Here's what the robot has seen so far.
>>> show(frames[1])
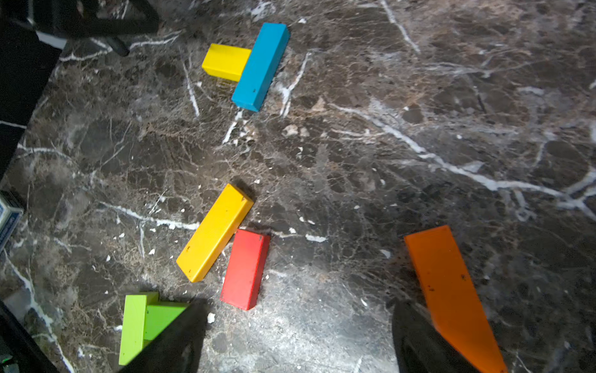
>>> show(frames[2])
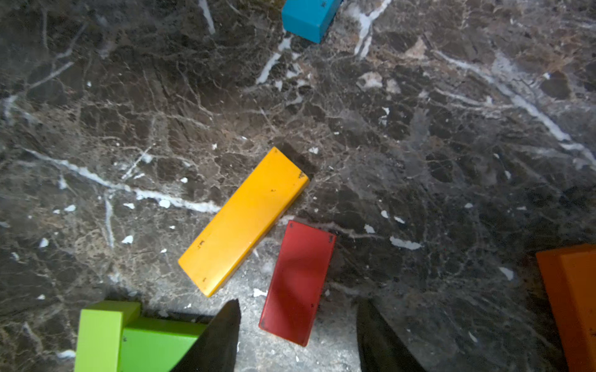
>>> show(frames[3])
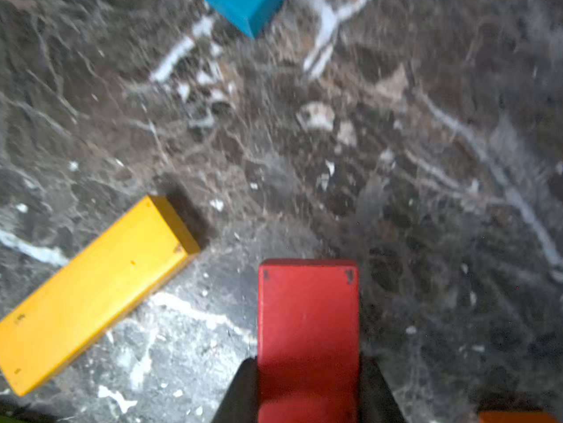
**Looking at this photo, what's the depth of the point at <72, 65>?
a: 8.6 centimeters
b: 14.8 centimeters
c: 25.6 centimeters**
b: 14.8 centimeters

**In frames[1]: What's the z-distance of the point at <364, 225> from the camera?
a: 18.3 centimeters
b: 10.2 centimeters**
a: 18.3 centimeters

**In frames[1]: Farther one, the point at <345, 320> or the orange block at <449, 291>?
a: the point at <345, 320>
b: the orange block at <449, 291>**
a: the point at <345, 320>

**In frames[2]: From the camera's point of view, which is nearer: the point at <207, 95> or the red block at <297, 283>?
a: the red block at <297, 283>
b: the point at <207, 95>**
a: the red block at <297, 283>

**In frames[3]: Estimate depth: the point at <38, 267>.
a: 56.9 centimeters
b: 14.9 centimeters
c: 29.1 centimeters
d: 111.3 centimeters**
b: 14.9 centimeters

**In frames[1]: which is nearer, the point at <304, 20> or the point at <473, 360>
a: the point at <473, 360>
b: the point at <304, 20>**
a: the point at <473, 360>

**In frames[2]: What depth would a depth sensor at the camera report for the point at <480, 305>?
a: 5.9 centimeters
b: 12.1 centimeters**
b: 12.1 centimeters

